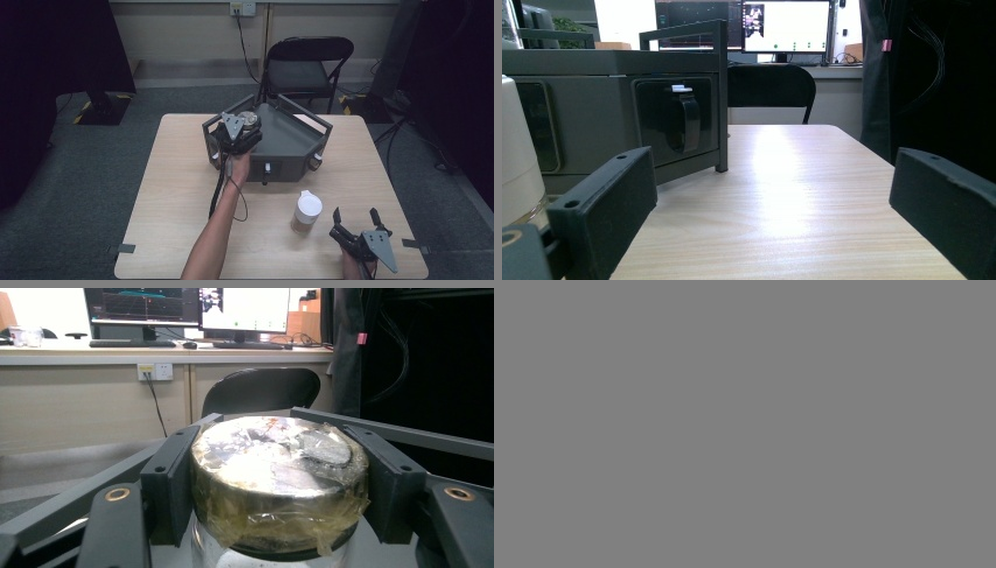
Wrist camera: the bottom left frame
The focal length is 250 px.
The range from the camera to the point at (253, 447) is 8.4 cm.
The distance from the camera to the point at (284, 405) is 96.5 cm.
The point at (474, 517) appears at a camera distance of 5.6 cm.
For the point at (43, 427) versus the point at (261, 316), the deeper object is the point at (261, 316).
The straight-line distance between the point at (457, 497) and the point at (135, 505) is 7.9 cm.
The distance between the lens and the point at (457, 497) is 6.2 cm.
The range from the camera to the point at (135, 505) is 6.1 cm.
